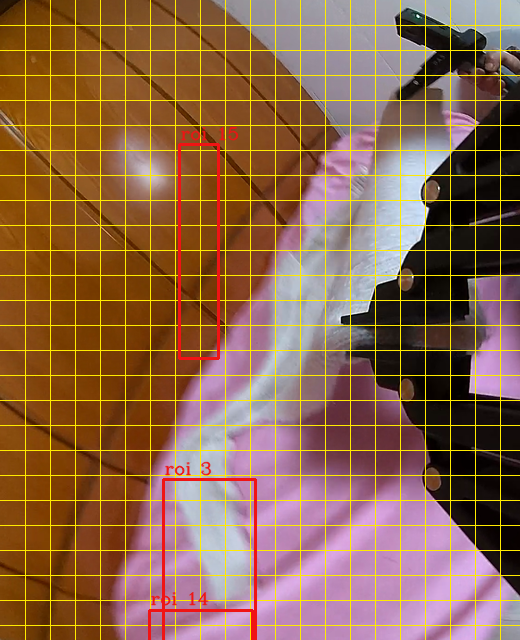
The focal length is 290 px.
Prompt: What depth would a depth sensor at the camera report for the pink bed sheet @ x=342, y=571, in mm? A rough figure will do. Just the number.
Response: 203

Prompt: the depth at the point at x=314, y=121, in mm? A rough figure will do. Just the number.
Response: 1068

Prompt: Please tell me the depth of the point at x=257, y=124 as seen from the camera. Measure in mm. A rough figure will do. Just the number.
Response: 832

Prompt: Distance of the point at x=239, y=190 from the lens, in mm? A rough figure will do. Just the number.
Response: 771

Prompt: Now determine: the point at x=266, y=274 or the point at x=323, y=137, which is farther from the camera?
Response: point at x=323, y=137

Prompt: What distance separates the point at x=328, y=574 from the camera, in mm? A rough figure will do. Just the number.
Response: 209

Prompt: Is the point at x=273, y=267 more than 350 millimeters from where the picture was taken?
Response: Yes

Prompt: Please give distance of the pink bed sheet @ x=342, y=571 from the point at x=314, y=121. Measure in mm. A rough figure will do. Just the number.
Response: 1470

